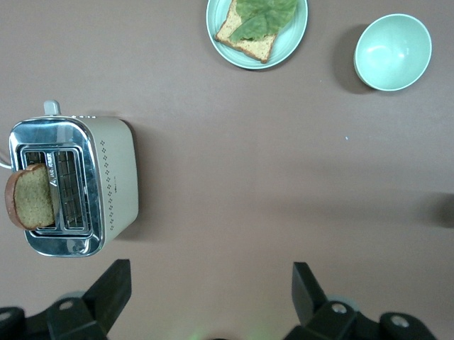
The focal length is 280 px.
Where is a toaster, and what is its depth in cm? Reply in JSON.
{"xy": [87, 154], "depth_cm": 45.5}
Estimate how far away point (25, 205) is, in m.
0.446
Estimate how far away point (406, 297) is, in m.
0.646
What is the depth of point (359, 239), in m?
0.629
